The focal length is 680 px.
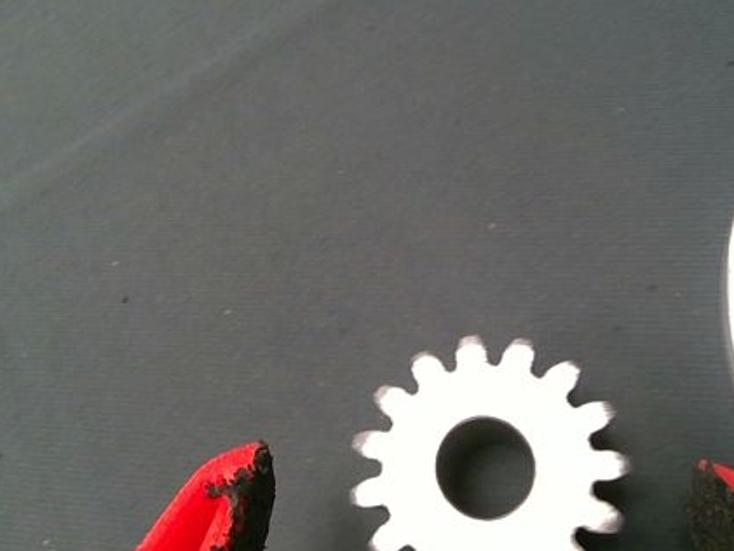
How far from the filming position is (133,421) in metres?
0.144

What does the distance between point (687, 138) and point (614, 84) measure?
0.79 inches

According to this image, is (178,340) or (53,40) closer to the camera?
(178,340)

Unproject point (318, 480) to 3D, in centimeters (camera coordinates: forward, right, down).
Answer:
(13.0, -0.9, 3.9)

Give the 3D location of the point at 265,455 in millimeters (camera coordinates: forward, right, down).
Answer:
(99, -15, 26)

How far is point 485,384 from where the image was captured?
10.3cm

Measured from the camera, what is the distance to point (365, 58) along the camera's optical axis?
0.535 ft

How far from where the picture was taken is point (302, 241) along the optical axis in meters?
0.149

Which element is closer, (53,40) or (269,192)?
(269,192)

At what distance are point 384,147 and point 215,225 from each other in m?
0.042

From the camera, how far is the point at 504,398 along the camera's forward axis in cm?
10.2

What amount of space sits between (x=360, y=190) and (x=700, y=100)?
0.074 meters

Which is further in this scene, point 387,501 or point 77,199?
point 77,199

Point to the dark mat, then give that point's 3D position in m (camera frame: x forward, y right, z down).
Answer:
(201, 114), at (0.169, -0.040, -0.039)

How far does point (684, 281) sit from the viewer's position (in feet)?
0.410

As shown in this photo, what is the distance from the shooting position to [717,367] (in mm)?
118

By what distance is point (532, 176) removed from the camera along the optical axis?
141mm

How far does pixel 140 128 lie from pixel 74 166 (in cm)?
1.9
